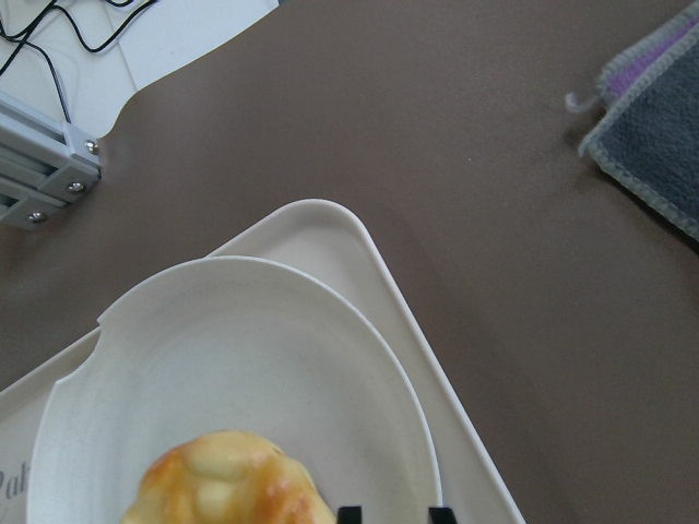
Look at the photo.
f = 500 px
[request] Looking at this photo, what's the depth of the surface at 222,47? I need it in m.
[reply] 0.297 metres.
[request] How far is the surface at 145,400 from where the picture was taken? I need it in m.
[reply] 0.249 metres.
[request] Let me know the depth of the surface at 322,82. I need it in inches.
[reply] 10.5 inches.
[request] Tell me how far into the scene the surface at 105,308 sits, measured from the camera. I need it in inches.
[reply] 11.2 inches.
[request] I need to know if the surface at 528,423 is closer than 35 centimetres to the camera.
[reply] Yes.
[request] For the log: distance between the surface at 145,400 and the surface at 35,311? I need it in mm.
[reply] 109 millimetres.
